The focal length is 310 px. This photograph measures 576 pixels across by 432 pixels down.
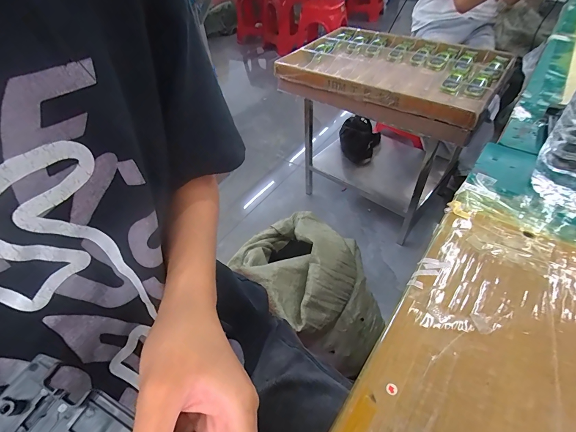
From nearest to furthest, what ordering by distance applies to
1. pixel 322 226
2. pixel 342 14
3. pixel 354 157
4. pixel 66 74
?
pixel 66 74
pixel 322 226
pixel 354 157
pixel 342 14

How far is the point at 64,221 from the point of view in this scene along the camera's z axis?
0.596 ft

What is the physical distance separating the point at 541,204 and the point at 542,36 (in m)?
1.523

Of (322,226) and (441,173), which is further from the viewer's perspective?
(441,173)

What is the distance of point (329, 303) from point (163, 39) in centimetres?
64.6

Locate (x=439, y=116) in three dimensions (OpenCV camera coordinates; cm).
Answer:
(39.0, -25.5, 80.2)

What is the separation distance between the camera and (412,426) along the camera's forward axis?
16.3 cm

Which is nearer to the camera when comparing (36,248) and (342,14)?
(36,248)

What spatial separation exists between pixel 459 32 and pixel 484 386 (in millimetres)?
1462

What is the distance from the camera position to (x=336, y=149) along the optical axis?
1549 millimetres

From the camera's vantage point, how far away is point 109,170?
0.192 meters

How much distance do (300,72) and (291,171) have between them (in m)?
0.657

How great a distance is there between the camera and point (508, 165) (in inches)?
12.10

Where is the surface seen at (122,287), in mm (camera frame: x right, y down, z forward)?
(-128, 56, 241)

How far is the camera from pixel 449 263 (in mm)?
231

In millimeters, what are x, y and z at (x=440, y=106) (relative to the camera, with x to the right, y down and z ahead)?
(381, -274, 780)

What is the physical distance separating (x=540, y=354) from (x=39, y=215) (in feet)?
0.970

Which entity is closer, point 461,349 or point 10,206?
point 10,206

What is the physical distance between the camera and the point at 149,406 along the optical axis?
146 millimetres

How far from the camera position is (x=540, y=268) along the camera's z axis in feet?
0.731

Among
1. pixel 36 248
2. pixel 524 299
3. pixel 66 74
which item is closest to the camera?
pixel 66 74

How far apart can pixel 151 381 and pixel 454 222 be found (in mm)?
244

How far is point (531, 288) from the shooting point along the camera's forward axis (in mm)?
212
